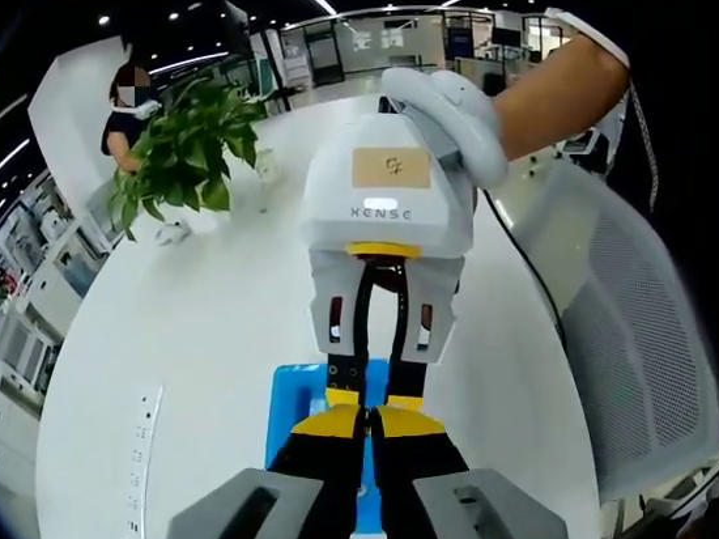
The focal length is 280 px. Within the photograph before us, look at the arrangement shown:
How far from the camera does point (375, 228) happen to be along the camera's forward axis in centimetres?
8.8

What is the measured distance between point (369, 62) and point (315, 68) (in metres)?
1.240

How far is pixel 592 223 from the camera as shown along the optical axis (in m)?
0.274

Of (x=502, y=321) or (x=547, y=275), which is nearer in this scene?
(x=502, y=321)

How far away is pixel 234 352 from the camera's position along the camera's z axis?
352 mm

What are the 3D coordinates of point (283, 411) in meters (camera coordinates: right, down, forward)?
(-0.080, 0.145, 0.250)

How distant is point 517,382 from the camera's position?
255mm

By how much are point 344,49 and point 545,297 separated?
6629 millimetres

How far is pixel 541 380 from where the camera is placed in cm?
24.8

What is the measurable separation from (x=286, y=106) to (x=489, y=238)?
5.400 feet

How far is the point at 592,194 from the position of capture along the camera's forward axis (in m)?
0.267

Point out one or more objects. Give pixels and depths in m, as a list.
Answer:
- container (292,404): 0.272 m

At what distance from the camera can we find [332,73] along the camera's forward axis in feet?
16.996

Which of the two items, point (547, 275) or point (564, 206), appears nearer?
point (564, 206)

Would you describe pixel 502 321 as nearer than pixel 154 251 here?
Yes

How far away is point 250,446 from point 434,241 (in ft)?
1.020

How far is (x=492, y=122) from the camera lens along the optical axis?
8.2 centimetres

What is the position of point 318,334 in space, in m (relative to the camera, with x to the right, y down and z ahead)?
(-0.024, 0.038, 0.158)
